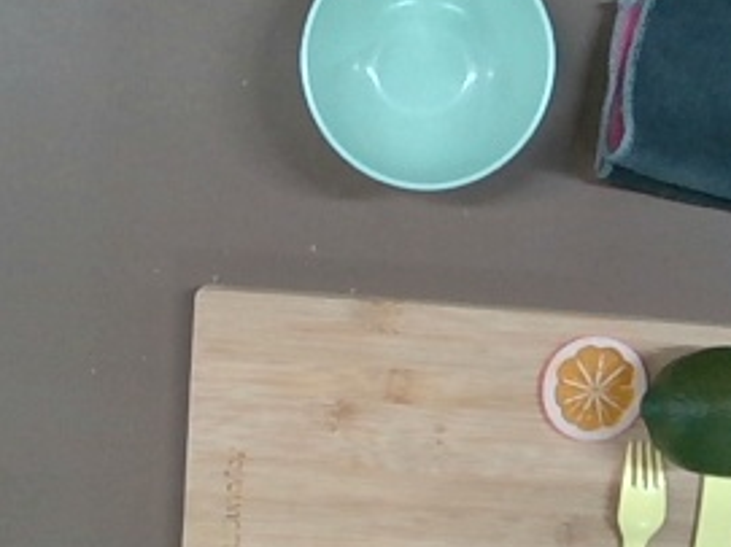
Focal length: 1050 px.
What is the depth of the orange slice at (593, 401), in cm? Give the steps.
Real size ≈ 5.6 cm
Opposite edges: (593, 338), (593, 440)
Size in pixels = 440 - 338 = 102 px
Depth = focal length × real size / size in pixels = 1050 × 5.6 / 102 = 57.6 cm
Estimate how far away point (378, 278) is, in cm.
56.3
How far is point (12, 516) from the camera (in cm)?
57.6
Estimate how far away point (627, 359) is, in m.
0.559
